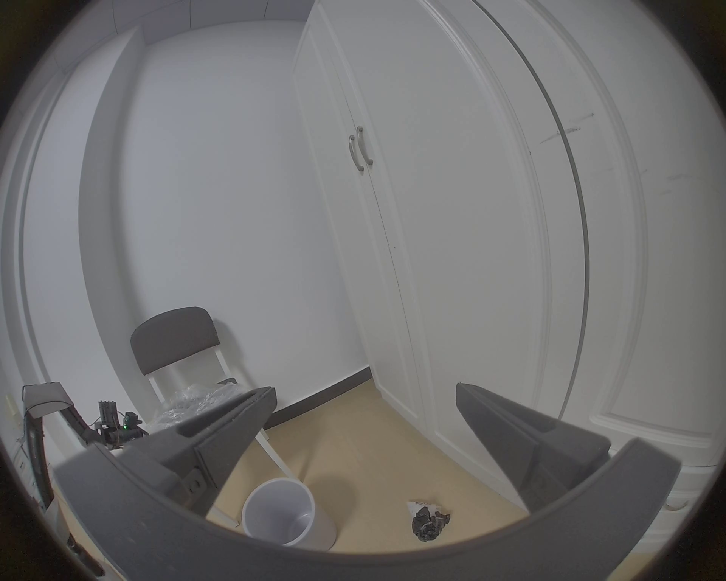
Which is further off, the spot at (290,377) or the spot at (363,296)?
the spot at (290,377)
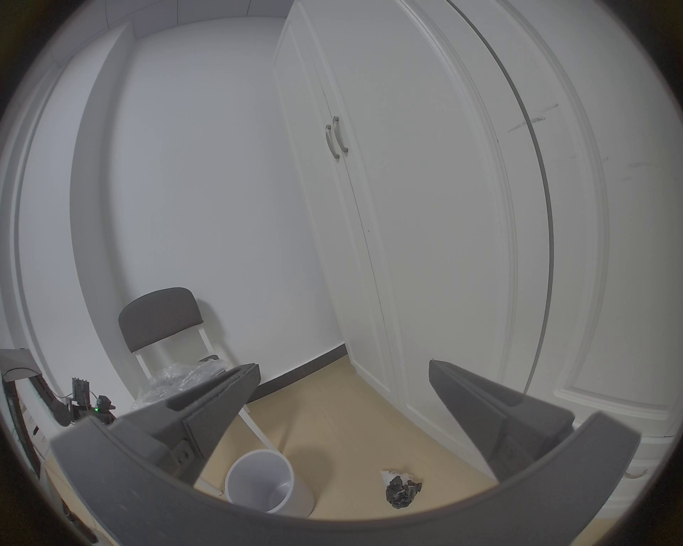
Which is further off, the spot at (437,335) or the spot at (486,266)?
the spot at (437,335)
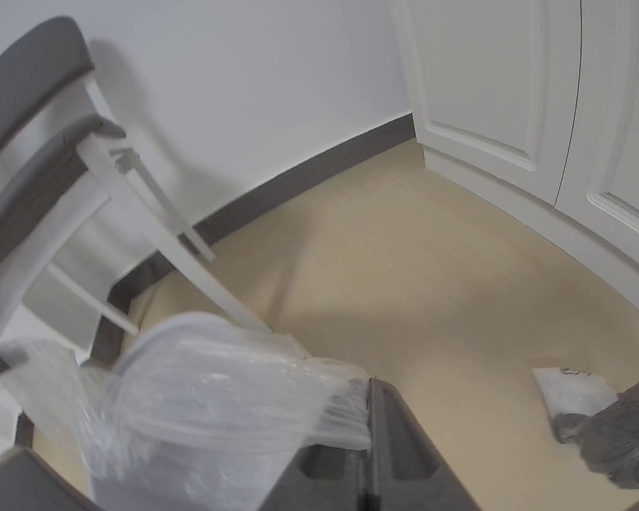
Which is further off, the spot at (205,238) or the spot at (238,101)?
the spot at (205,238)
